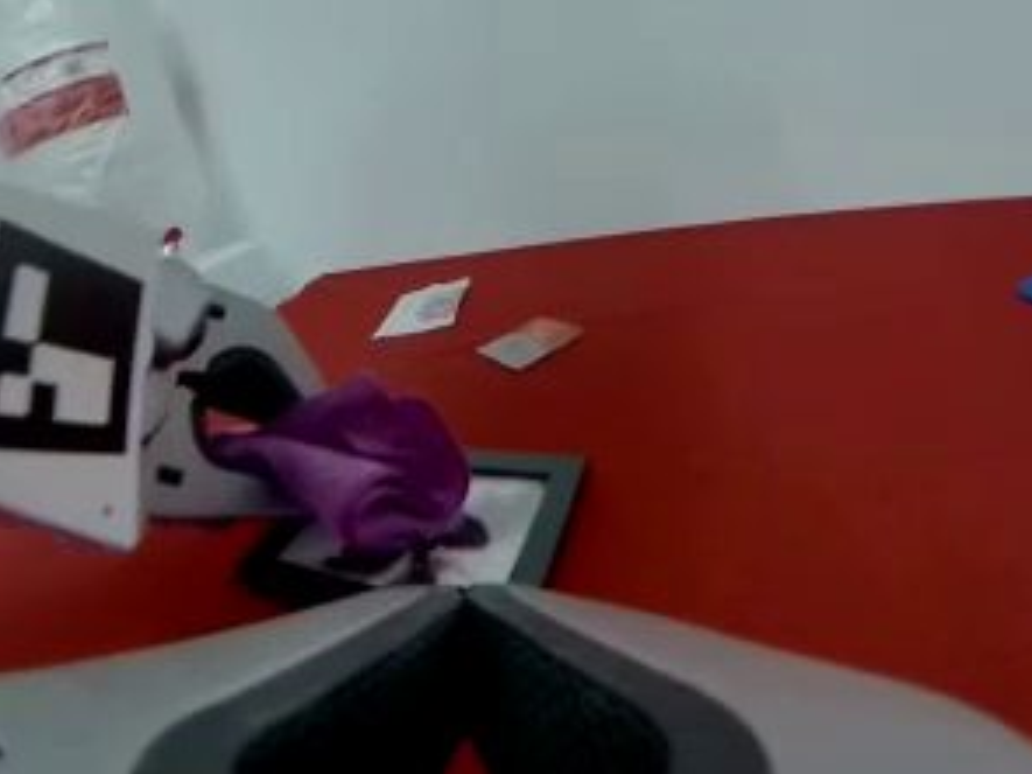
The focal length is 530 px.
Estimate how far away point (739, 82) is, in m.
0.515
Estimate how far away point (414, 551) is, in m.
0.239
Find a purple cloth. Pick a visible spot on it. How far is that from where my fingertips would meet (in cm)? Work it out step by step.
Where the fingertips would meet: pixel (420, 575), depth ≈ 10.7 cm
Purple cloth: pixel (379, 467), depth ≈ 21.0 cm
Forward = object depth - fingertip depth = 21.0 - 10.7 = 10.3 cm
Right of the fingertips ≈ -2.3 cm
Down from the fingertips ≈ 0.4 cm
Distance = sqrt(forward^2 + right^2 + down^2) = sqrt(10.3^2 + (-2.3)^2 + 0.4^2) = 10.6 cm
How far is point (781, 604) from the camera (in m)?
0.173
